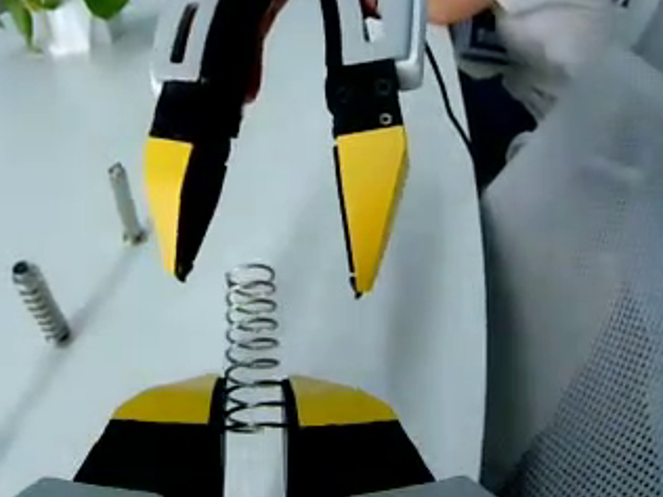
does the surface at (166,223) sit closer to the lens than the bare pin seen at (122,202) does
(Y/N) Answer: Y.
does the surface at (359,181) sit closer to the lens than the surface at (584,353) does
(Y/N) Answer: Y.
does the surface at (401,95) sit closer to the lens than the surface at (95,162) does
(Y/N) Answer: N.
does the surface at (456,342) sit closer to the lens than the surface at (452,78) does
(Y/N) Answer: Y.
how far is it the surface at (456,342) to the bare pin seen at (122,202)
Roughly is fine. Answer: 219 mm.
